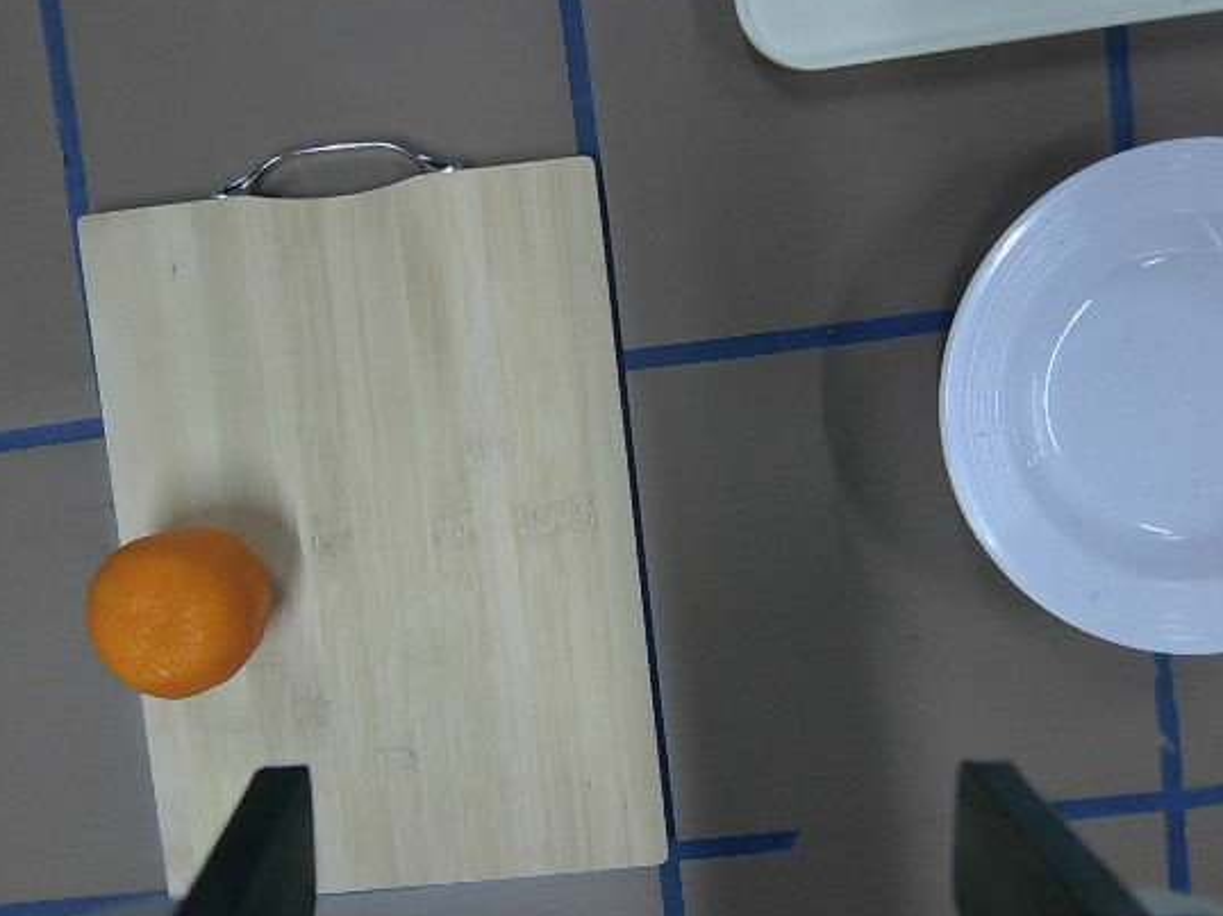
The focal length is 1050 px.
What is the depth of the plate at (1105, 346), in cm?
45.8
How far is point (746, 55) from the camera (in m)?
0.48
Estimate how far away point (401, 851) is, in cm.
51.1
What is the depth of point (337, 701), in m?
0.51
